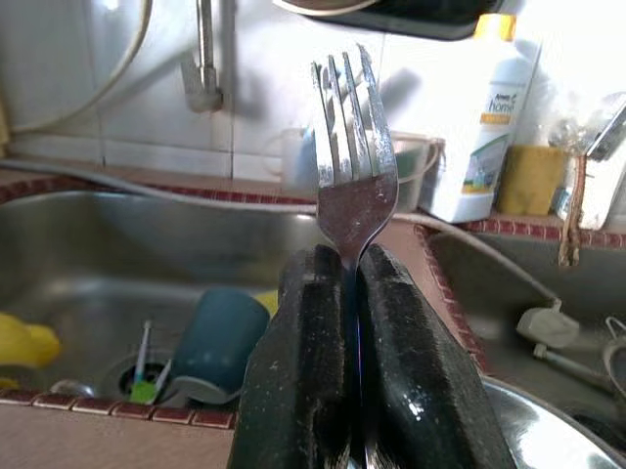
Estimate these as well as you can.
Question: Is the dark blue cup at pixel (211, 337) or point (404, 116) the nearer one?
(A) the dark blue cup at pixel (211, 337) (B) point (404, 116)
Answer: A

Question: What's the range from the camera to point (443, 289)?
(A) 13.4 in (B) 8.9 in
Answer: A

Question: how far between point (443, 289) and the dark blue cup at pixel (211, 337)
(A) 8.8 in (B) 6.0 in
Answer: A

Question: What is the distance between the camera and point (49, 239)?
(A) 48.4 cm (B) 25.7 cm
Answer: A

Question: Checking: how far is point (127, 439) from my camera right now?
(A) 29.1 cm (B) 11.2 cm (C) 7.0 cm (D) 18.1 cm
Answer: D

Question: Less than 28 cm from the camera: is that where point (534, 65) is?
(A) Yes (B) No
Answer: B

